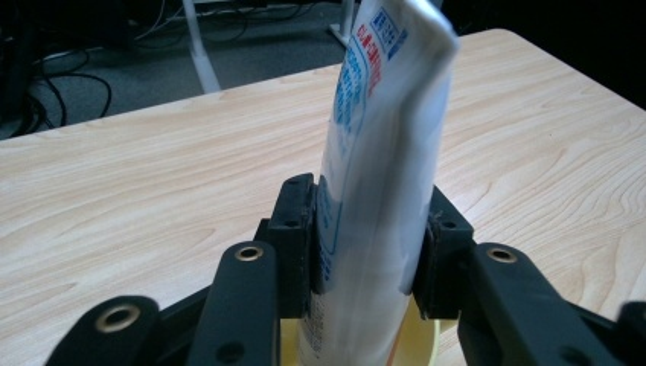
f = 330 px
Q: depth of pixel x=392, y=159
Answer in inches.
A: The depth is 2.4 in.
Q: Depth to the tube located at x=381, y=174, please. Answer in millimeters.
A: The tube located at x=381, y=174 sits about 62 mm away.
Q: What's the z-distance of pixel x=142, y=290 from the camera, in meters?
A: The depth is 0.229 m.
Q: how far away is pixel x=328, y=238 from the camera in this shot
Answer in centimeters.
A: Approximately 7.5 cm.
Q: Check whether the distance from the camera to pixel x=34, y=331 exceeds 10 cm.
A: Yes.
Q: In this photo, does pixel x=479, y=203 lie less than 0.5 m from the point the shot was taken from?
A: Yes.
